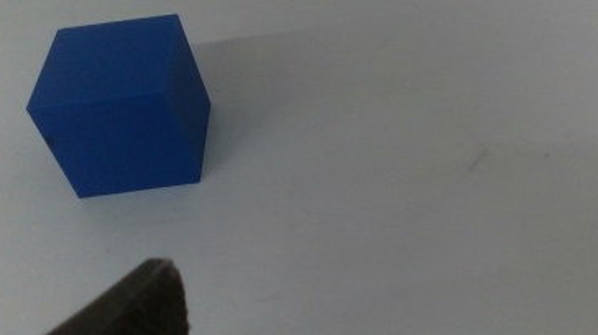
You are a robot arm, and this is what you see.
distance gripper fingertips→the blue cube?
The blue cube is 19.0 centimetres away.
